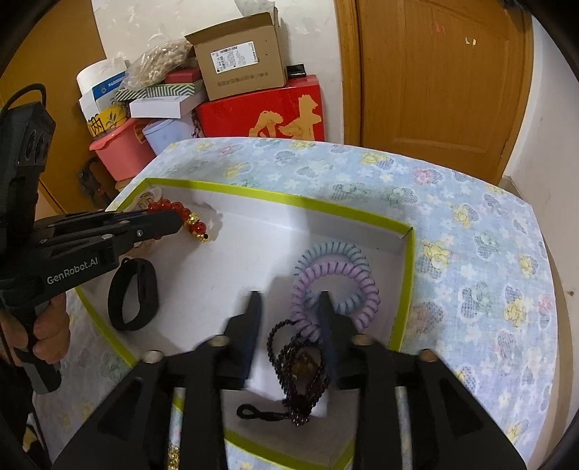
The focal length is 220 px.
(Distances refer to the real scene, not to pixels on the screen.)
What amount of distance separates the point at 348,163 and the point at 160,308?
22.2 centimetres

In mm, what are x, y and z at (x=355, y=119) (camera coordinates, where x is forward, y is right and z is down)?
(683, 244, -447)

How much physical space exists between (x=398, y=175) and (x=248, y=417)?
0.781ft

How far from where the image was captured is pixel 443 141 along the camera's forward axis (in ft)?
2.214

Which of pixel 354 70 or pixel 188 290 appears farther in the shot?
pixel 354 70

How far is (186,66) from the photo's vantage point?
450 mm

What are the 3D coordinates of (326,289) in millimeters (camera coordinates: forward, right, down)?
(138, 25, 29)

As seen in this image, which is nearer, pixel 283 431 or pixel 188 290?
pixel 283 431

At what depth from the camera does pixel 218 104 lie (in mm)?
543

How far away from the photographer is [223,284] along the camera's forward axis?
0.151 m

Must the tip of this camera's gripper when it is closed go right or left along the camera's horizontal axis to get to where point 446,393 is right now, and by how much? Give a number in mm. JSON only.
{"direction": "right", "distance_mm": 52}

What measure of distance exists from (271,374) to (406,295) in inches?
3.40

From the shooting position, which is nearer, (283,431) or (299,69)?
(283,431)

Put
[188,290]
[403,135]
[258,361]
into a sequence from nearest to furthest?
[258,361], [188,290], [403,135]

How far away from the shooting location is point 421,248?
0.484 feet

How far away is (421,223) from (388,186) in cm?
5.3

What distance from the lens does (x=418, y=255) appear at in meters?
0.145

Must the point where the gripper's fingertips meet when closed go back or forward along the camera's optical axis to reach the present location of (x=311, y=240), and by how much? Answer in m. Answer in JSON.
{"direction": "forward", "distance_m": 0.033}

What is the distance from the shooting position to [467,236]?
145 millimetres

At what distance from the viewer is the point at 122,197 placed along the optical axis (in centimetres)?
24.8

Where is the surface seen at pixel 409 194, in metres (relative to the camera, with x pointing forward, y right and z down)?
(0.184, 0.114, -0.047)

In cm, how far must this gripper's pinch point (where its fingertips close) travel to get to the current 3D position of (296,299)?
0.5

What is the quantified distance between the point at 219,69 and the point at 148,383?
69.8cm

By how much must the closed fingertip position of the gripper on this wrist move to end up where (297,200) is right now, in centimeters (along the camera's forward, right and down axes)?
(2.4, 0.6, -6.7)

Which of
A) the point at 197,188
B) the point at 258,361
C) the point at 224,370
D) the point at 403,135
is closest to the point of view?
the point at 224,370

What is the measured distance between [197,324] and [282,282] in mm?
65

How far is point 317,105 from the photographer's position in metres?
0.557
